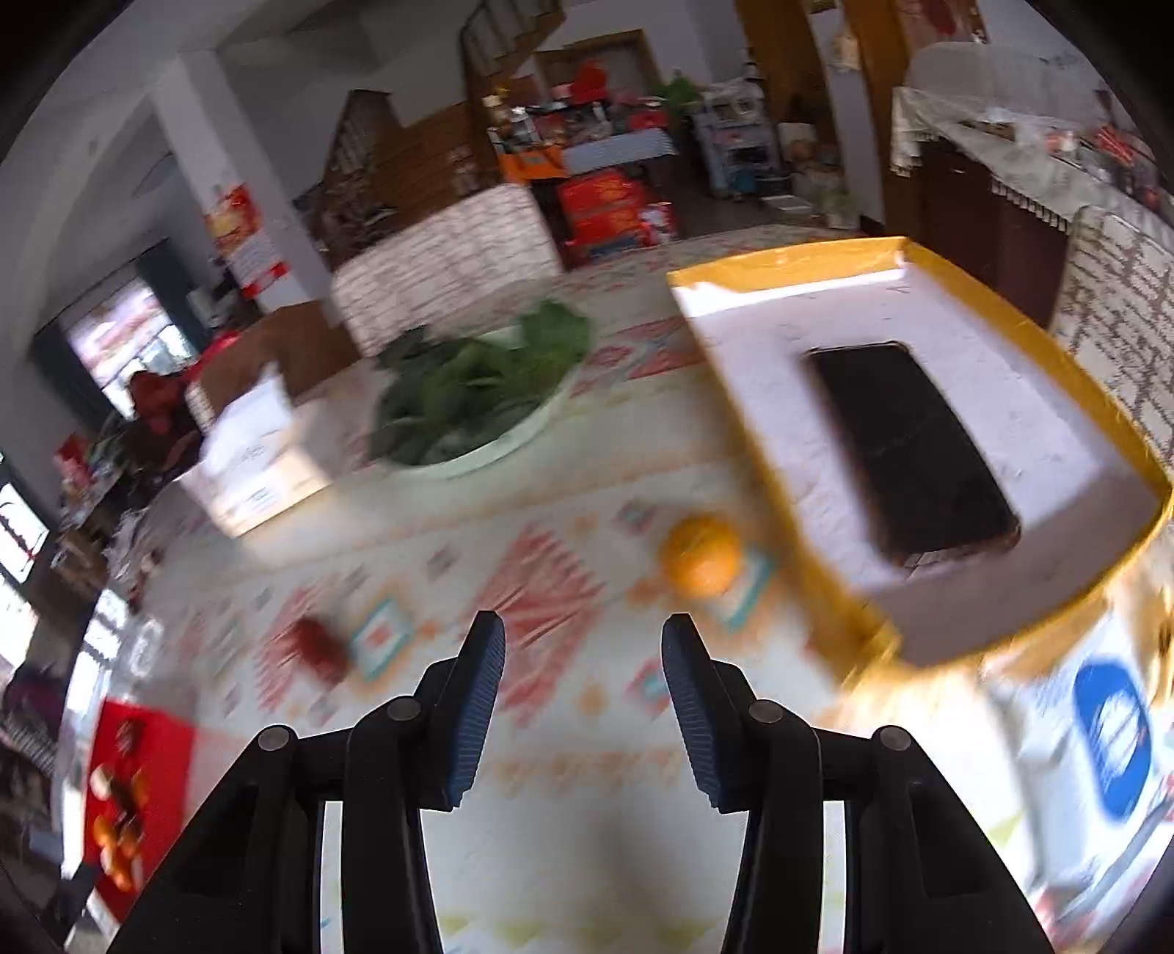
If you counted objects on each side of the photo's vertical midline, which side's count, right or left, would include the phone?
right
Suppose a pointer is wrongly resting on the small orange @ (703, 548) instead of the phone. To fix it, should it slide left or right in the picture?
right
